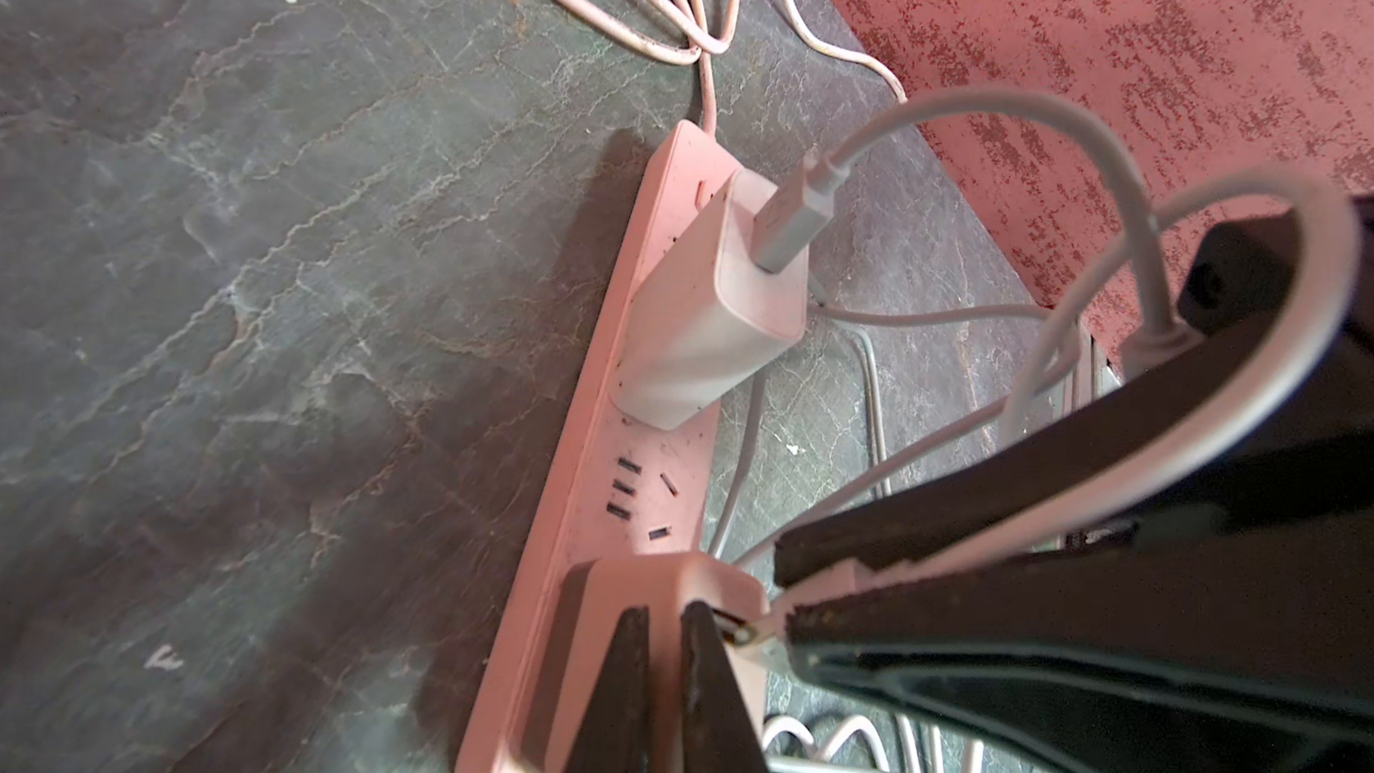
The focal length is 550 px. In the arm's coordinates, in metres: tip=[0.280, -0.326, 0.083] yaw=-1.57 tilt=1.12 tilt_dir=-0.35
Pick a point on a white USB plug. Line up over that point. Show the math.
White USB plug: at (826, 589)
Spot straight below the gripper: (582, 640)
Offset right in the picture ≈ 0.015 m
Offset up in the picture ≈ 0.005 m
Picture right, in the arm's axes = (cos(yaw), sin(yaw)) = (cos(-1.57), sin(-1.57)) = (0.001, -1.000)
Picture up, in the arm's axes = (-sin(yaw), cos(yaw)) = (1.000, 0.001)
Move = offset right × picture right + offset up × picture up = 0.015 × (0.001, -1.000) + 0.005 × (1.000, 0.001) = (0.005, -0.015) m
Target = tip + move = (0.280, -0.326) + (0.005, -0.015) = (0.285, -0.341) m
Length of the move = √(0.005² + (-0.015)²) = 0.016 m
Lined up before moving (within 0.02 m)? 0.016 < 0.02, so yes
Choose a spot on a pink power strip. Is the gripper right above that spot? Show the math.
Pink power strip: at (633, 445)
Spot straight below the gripper: (582, 640)
Offset right in the picture ≈ 0.021 m
Offset up in the picture ≈ 0.048 m
Picture right, in the arm's axes = (cos(yaw), sin(yaw)) = (cos(-1.57), sin(-1.57)) = (0.001, -1.000)
Picture up, in the arm's axes = (-sin(yaw), cos(yaw)) = (1.000, 0.001)
Move = offset right × picture right + offset up × picture up = 0.021 × (0.001, -1.000) + 0.048 × (1.000, 0.001) = (0.048, -0.021) m
Target = tip + move = (0.280, -0.326) + (0.048, -0.021) = (0.328, -0.347) m
Length of the move = √(0.048² + (-0.021)²) = 0.052 m
Lined up (within 0.02 m)? 0.052 ≥ 0.02, so no
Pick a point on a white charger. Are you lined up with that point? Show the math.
White charger: at (715, 318)
Spot straight below the gripper: (582, 640)
Offset right in the picture ≈ 0.008 m
Offset up in the picture ≈ 0.058 m
Picture right, in the arm's axes = (cos(yaw), sin(yaw)) = (cos(-1.57), sin(-1.57)) = (0.001, -1.000)
Picture up, in the arm's axes = (-sin(yaw), cos(yaw)) = (1.000, 0.001)
Move = offset right × picture right + offset up × picture up = 0.008 × (0.001, -1.000) + 0.058 × (1.000, 0.001) = (0.058, -0.008) m
Target = tip + move = (0.280, -0.326) + (0.058, -0.008) = (0.338, -0.334) m
Length of the move = √(0.058² + (-0.008)²) = 0.059 m
Lined up (within 0.02 m)? 0.059 ≥ 0.02, so no
